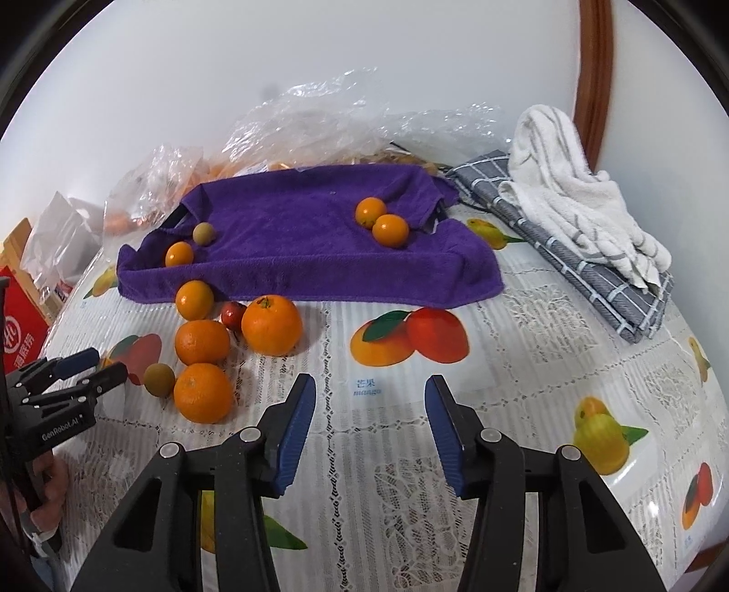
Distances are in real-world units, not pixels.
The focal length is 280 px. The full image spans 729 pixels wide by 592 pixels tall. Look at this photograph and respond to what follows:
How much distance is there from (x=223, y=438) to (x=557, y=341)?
252mm

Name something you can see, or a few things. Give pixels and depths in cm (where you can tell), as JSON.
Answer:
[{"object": "brown-green fruit", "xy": [203, 234], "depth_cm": 26.5}, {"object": "fruit-print tablecloth", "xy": [524, 364], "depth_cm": 17.8}, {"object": "white striped towel", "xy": [582, 214], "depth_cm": 22.0}, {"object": "orange", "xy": [179, 253], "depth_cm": 23.1}, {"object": "purple towel", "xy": [318, 255]}]

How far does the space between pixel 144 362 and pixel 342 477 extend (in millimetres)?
187

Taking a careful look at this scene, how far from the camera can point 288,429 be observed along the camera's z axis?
0.078m

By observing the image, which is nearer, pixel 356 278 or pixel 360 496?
pixel 360 496

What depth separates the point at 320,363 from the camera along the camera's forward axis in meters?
0.185

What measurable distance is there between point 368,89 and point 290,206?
0.661 ft

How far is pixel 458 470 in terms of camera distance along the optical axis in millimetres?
66

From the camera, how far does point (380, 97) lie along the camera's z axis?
1.016ft

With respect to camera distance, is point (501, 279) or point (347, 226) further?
point (347, 226)

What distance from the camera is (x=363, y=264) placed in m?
0.203

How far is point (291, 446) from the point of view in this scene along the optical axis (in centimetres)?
7.6

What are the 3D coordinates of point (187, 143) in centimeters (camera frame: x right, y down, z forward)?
(-32.5, -29.8, 36.1)

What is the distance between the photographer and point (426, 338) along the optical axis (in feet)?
0.643

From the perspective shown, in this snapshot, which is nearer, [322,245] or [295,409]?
[295,409]

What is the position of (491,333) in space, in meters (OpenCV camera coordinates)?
(0.092, 0.017, 0.197)

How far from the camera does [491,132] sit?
281 millimetres

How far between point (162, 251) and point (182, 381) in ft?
0.674
